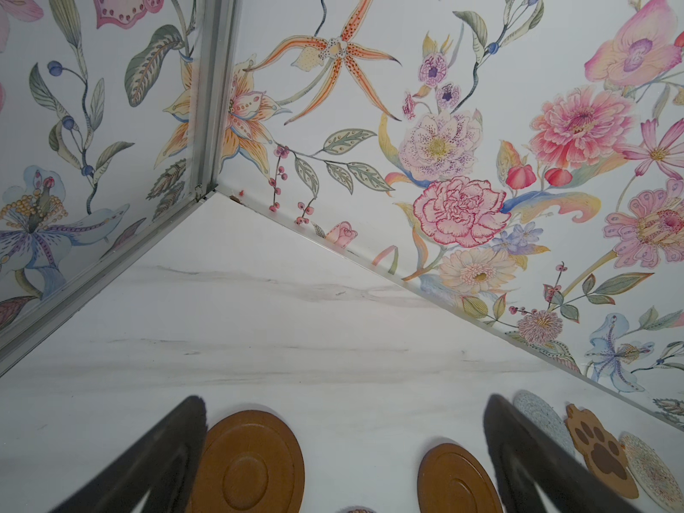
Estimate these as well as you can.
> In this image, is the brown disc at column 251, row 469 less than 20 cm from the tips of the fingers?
No
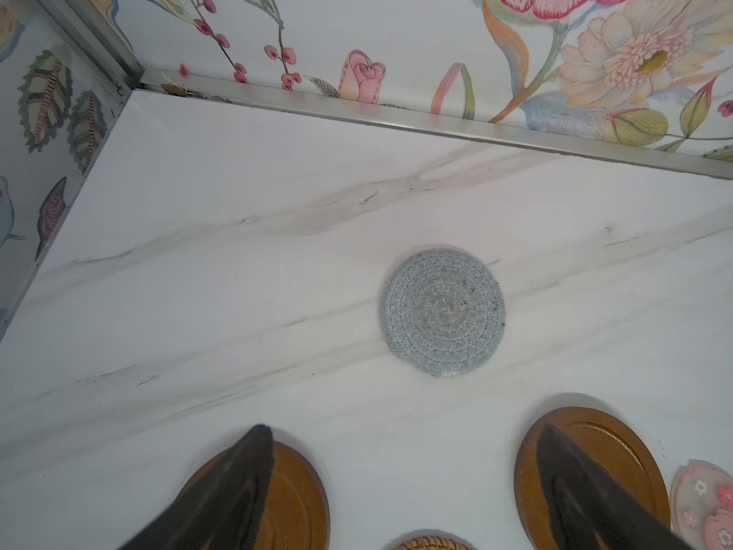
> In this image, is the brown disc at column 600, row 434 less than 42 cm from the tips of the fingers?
Yes
